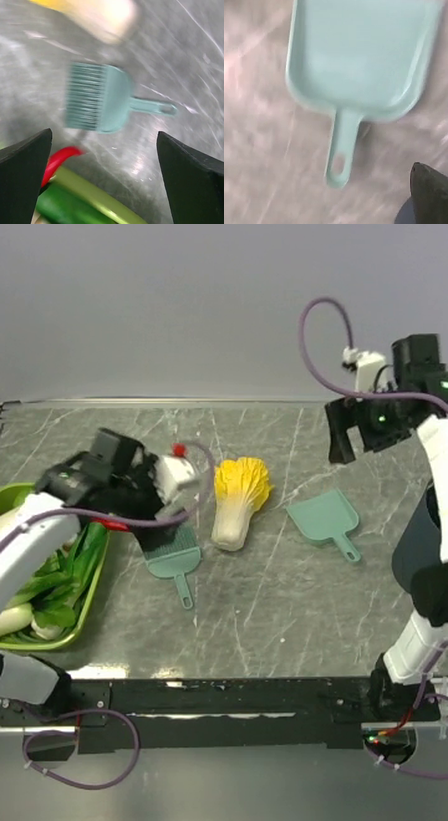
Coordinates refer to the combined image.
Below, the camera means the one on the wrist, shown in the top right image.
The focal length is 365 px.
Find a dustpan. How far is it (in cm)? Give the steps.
Location: (363, 55)
Edge pixels: (286, 77), (420, 95)
Size in the image = sqrt((420 - 286)^2 + (95 - 77)^2) = 135 px
True size ≈ 14.7 cm
Depth = focal length * true size / size in the image = 365 * 14.7 / 135 = 39.7 cm
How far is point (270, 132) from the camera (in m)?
0.422
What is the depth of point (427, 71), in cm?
38.1
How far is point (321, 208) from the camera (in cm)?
44.4
